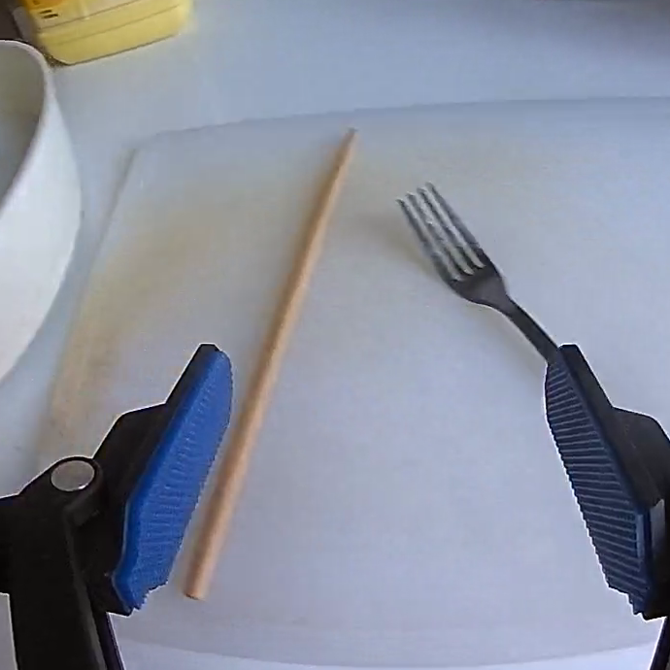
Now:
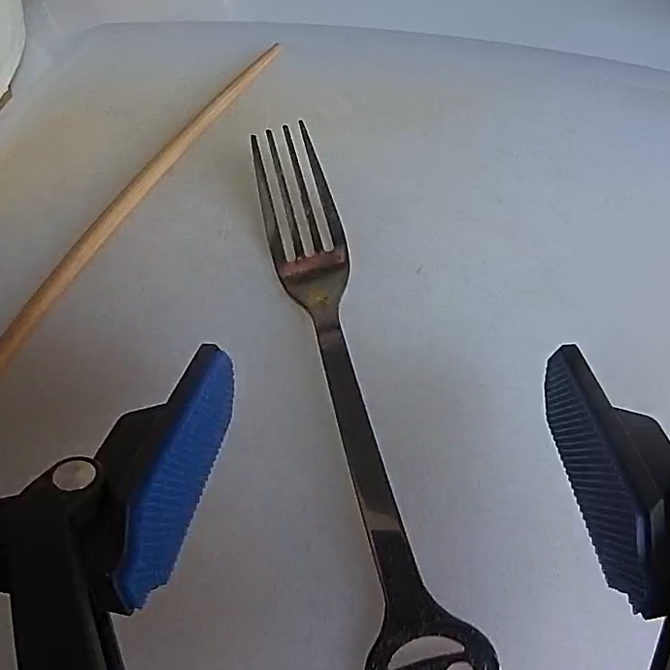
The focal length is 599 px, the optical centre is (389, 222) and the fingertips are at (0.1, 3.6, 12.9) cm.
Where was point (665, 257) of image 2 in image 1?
out of view
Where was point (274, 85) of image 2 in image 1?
[369, 162]
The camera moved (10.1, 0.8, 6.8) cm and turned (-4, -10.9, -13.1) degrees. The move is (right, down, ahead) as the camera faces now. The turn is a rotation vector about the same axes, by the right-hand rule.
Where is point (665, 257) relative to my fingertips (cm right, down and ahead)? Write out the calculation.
Same point in image 1: out of view, so can't triangulate
Estimated depth ~ 16.6 cm
Right of the camera ~ 8.3 cm
Down from the camera ~ 1.1 cm
Offset = (right, down, depth) - fingertips = (8.3, 1.1, 16.6) - (0.1, 3.6, 12.9) = (8.2, -2.5, 3.7) cm
If I closed now, would that point be between the fingertips? no
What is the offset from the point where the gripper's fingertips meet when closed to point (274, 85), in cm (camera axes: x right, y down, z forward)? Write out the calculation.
Same point in image 1: (369, 162)
Lens distortion: small
Corrected for the turn = (369, 162) rotated by (4, 10.9, 13.1) degrees = (503, 129)
Disparity in x = 503 - 274 = 229 px
Pixels from centre = 503 - 389 = 114 px
Depth = (focal length * move right - pixels from centre * move ahead) / disparity = (599 * 10.1 - 114 * 6.8) / 229 = (6049.9 - 775.2) / 229 = 5274.7 / 229 = 23.0 cm
Right of the camera ~ -4.6 cm
Down from the camera ~ -5.4 cm
Offset = (right, down, depth) - fingertips = (-4.6, -5.4, 23.0) - (0.1, 3.6, 12.9) = (-4.7, -9.0, 10.1) cm
If I closed now, would that point be between the fingertips? no
